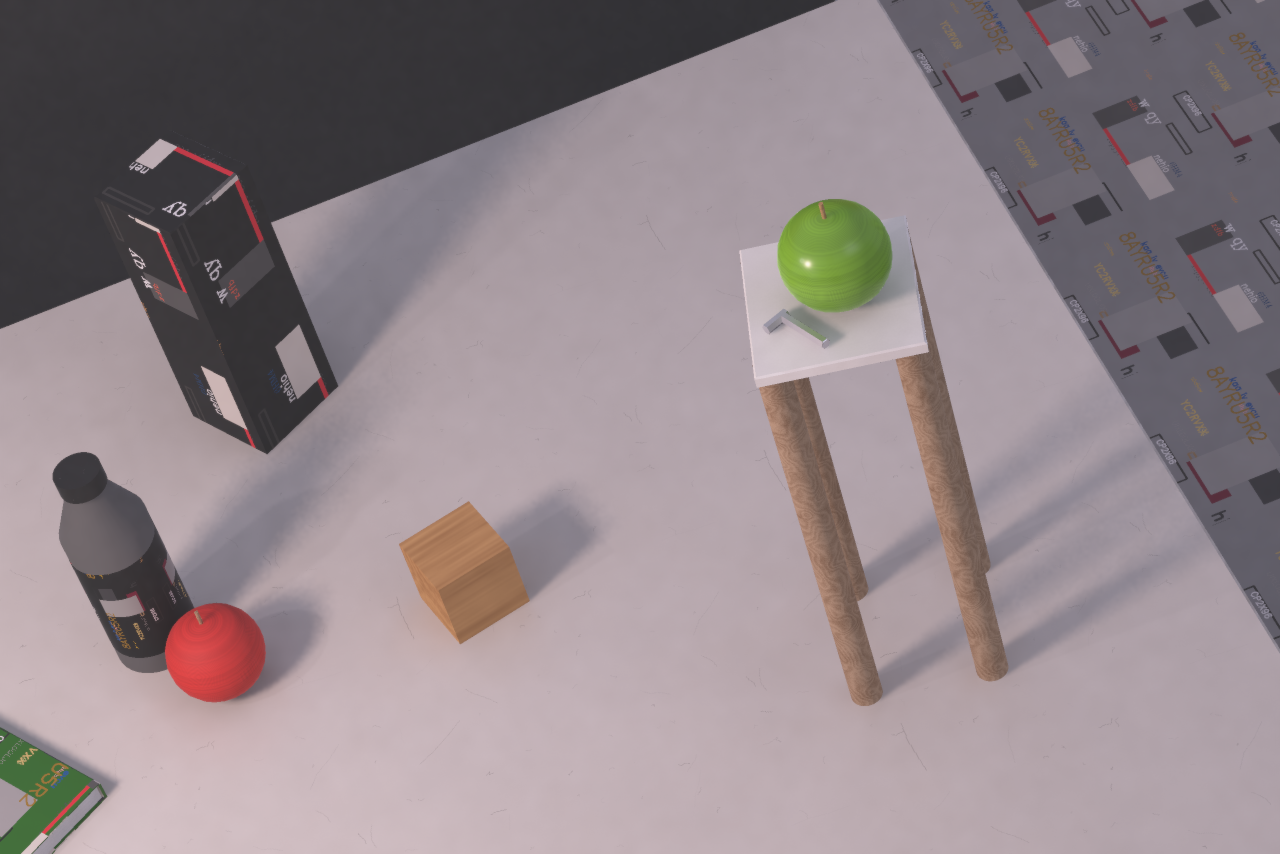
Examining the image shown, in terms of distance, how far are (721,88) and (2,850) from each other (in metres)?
0.74

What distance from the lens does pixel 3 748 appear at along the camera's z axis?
7.491 feet

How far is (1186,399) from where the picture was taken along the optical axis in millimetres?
3288

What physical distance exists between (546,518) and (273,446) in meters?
0.21

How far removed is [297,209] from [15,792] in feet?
2.32

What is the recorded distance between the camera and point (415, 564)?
7.417ft

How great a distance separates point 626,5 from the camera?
2.81m

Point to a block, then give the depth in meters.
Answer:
(464, 572), 2.245 meters

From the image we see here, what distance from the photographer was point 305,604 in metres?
2.33

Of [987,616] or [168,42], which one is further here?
[168,42]

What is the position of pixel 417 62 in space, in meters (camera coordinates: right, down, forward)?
(-0.165, -0.271, 2.781)

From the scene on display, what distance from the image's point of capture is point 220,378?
2.39m

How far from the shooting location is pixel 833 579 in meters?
2.09

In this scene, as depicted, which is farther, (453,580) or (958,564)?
(453,580)

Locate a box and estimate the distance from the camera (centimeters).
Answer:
(217, 290), 233.7 centimeters

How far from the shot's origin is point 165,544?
2.39m

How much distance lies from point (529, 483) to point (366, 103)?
533 mm

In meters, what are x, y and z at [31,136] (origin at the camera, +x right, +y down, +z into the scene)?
(-0.442, -0.211, 2.719)
